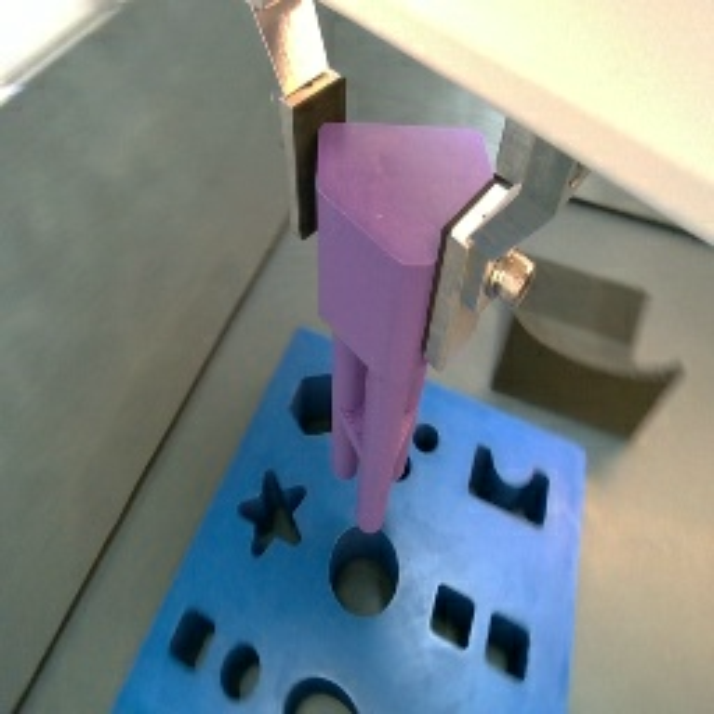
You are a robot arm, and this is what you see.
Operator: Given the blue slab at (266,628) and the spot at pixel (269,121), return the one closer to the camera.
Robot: The blue slab at (266,628)
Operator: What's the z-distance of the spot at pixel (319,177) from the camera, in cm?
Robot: Approximately 13.8 cm
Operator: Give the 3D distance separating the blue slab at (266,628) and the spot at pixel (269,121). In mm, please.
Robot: Approximately 375 mm
